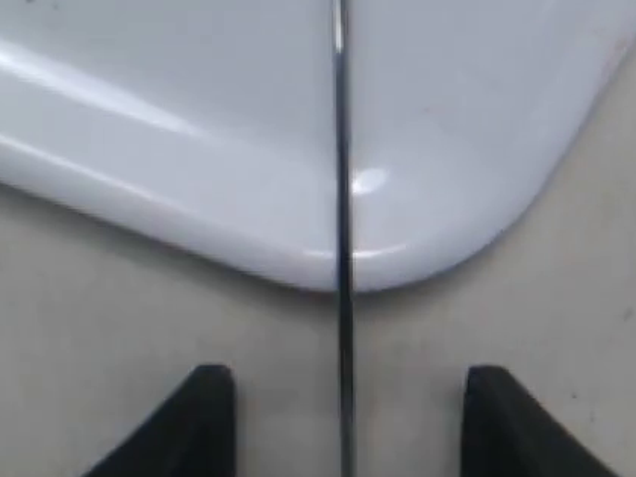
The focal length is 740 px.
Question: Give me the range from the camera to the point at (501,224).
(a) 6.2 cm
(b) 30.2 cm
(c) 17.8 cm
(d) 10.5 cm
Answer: d

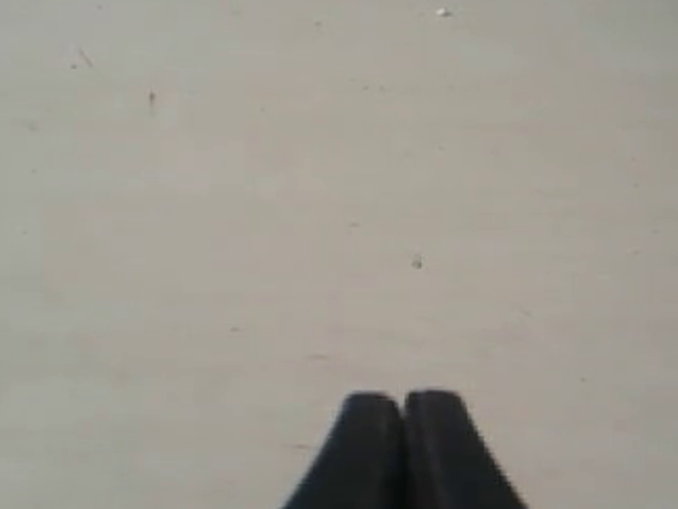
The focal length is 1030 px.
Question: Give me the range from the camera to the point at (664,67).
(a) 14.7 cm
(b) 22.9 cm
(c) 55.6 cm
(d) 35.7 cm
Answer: c

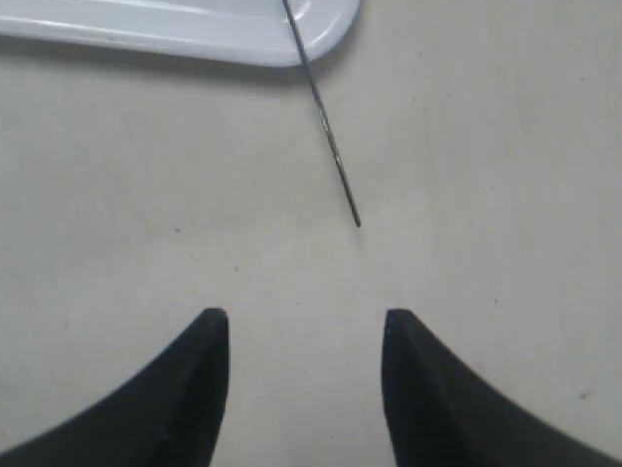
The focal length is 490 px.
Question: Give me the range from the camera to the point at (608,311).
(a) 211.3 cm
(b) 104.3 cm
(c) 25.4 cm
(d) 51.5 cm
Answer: c

